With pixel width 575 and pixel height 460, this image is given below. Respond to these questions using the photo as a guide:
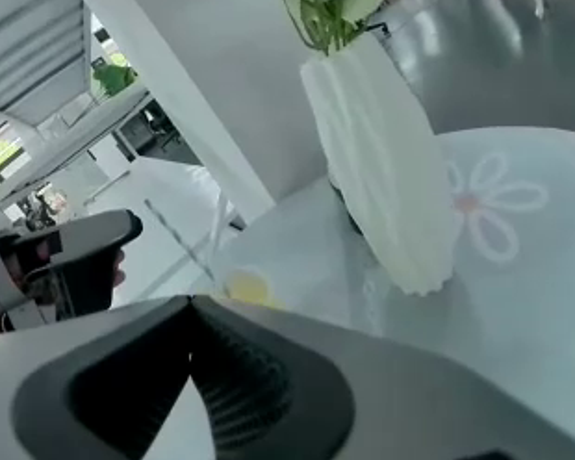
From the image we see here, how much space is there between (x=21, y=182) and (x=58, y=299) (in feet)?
1.387

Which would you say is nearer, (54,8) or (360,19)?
(360,19)

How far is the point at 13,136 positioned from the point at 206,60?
4982mm

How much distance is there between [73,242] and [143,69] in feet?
1.236

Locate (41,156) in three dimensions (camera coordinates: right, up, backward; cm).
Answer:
(-51.1, 13.2, -42.6)

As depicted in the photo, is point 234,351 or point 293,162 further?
point 293,162

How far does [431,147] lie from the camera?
0.172 meters

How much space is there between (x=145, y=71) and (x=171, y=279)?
504mm

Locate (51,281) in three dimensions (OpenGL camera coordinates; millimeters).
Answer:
(-206, -60, -200)

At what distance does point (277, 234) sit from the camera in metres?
0.415

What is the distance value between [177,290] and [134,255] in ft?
1.012

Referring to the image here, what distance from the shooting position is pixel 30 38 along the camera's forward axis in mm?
517

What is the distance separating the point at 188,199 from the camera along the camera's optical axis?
953 mm

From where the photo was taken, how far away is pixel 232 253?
429 mm

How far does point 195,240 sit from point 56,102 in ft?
5.284

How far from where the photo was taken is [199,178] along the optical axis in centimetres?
104.3

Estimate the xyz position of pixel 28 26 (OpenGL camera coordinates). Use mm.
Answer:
(-775, 611, -462)

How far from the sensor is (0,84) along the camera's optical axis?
595 mm

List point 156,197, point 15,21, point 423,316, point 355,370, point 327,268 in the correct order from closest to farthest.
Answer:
point 355,370
point 423,316
point 327,268
point 15,21
point 156,197

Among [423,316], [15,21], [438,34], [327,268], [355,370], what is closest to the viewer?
[355,370]

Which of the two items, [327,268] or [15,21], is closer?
[327,268]

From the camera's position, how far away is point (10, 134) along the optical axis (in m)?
2.815

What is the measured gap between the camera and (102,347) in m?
0.065
